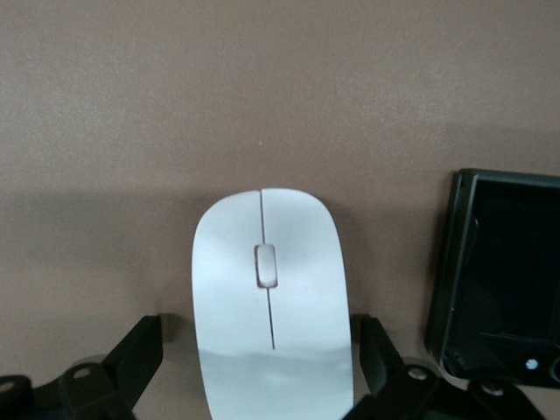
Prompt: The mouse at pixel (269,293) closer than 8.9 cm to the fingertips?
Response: Yes.

